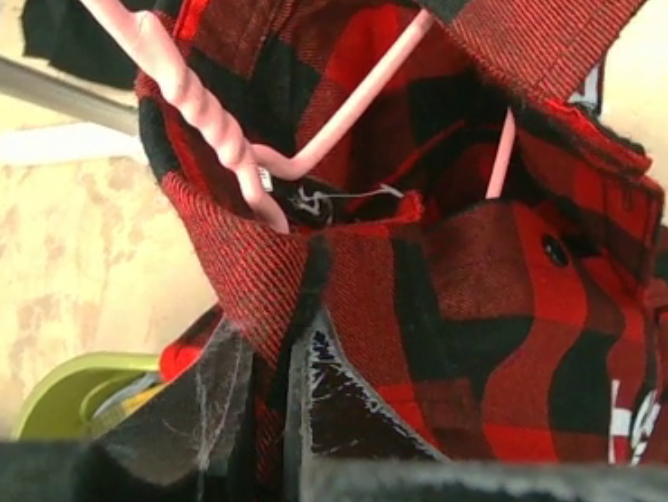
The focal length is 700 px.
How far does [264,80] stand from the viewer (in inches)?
7.57

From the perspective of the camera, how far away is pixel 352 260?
16.6 centimetres

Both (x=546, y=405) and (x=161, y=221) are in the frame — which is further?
(x=161, y=221)

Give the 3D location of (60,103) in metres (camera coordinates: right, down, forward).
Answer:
(-0.198, -0.106, 0.496)

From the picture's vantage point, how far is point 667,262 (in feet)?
1.035

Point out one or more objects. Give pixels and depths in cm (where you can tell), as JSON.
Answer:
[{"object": "yellow-green bin", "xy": [78, 396], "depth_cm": 45.3}, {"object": "hanger", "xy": [186, 98]}, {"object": "collar", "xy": [268, 369], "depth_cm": 11.4}, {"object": "shirt", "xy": [513, 306], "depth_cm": 21.6}]

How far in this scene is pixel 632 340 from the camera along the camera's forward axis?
26.7cm

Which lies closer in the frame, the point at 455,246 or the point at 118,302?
the point at 455,246

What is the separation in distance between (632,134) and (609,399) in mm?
266

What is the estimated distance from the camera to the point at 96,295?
0.634 m

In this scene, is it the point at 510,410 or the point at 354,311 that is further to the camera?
the point at 510,410

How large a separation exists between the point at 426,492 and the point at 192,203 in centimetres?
9.4

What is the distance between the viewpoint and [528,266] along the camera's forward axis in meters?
0.223

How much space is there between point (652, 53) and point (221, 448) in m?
0.478

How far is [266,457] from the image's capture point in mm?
112

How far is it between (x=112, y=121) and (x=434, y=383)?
438 millimetres

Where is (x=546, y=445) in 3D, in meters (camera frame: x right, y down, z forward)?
(0.067, 0.061, 0.228)

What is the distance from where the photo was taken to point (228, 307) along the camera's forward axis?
11.6 centimetres
